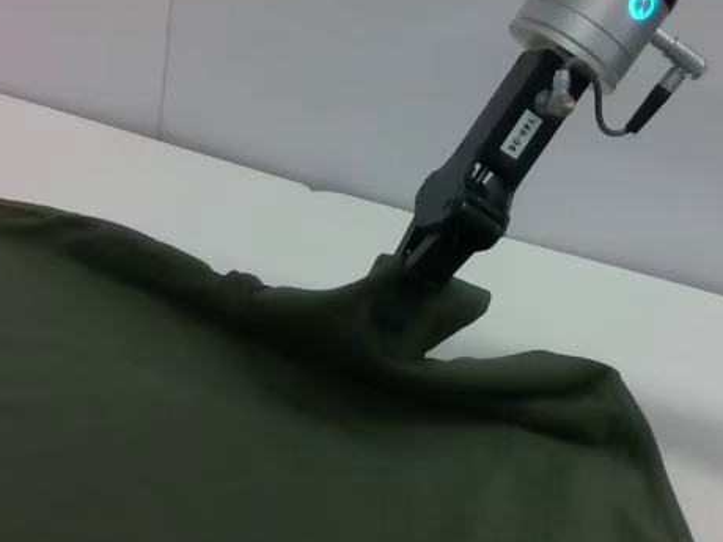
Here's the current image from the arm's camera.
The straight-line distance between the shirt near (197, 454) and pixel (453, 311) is 7.1 in.
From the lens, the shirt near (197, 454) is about 16.5 in away.
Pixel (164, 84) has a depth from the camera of 38.3 in.
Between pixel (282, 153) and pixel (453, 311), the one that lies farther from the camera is pixel (282, 153).
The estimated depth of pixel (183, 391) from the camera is 18.7 in.
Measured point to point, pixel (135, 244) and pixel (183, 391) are 6.8 in apart.
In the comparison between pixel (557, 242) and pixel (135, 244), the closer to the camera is pixel (135, 244).
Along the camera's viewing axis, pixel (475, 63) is 33.1 in out.
